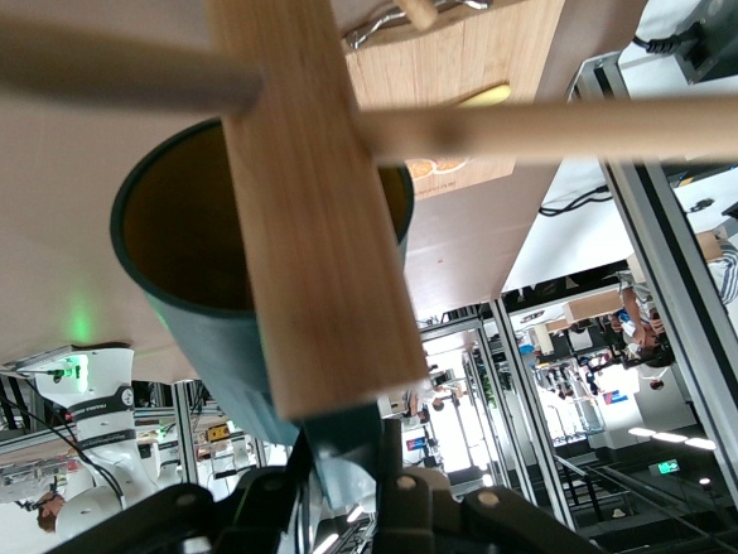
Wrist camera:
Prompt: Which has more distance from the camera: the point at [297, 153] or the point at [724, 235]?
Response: I'd go with the point at [724, 235].

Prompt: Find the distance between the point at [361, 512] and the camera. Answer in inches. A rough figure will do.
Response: Its depth is about 7in.

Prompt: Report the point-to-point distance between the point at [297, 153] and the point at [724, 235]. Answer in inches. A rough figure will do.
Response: approx 73in

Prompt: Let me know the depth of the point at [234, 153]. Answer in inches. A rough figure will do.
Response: Roughly 4in from the viewpoint.

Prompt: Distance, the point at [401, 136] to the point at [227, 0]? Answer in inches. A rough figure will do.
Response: ~2in

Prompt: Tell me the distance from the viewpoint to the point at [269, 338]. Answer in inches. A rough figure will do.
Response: 4in, roughly.

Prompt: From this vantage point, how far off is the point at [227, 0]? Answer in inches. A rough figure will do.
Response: The camera is 4in from the point at [227, 0].

